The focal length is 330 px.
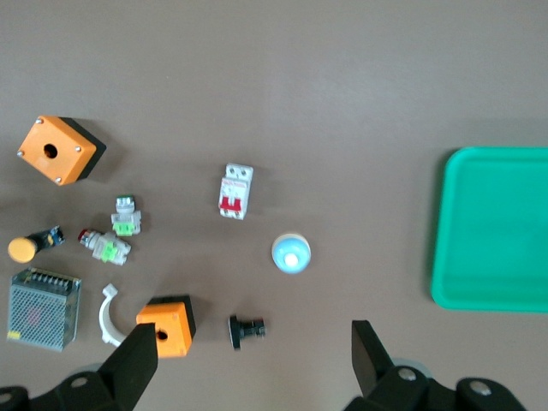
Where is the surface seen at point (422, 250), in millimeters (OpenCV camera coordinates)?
(247, 74, 557)

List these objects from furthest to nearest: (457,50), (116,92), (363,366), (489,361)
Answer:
(489,361), (116,92), (457,50), (363,366)

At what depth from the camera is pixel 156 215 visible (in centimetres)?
56.8

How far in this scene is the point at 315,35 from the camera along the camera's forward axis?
0.487m

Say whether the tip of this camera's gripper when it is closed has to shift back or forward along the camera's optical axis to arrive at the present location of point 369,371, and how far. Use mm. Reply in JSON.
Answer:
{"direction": "back", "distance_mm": 45}

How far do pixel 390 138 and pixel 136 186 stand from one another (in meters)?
0.422

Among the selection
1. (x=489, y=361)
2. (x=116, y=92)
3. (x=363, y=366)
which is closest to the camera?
(x=363, y=366)

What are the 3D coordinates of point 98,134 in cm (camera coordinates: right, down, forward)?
(-29.1, -11.8, 54.0)

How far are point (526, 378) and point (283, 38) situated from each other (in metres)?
0.728

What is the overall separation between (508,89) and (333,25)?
0.278 meters

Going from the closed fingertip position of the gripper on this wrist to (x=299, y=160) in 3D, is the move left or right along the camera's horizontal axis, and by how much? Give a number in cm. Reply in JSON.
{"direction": "right", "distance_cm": 4.8}

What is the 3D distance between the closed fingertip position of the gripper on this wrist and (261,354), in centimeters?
50.9

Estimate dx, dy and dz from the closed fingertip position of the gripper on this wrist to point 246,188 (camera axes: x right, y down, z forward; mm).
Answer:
(-33, -86, 325)

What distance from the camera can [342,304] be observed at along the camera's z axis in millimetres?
589

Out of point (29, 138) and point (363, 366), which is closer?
point (363, 366)

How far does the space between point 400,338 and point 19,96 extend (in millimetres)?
769

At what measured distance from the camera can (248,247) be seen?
0.573 m

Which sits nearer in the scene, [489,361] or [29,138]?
[29,138]

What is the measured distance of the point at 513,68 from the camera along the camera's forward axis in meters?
0.483

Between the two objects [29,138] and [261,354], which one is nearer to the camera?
[29,138]

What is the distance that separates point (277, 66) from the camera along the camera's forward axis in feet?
1.642

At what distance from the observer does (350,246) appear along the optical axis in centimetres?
56.2

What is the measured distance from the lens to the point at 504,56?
479 mm

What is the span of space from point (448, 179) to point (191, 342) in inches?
19.71

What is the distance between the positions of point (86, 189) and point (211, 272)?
0.848ft

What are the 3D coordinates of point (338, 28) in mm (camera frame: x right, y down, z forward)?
(92, -262, 483)

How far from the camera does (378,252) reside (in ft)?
1.842
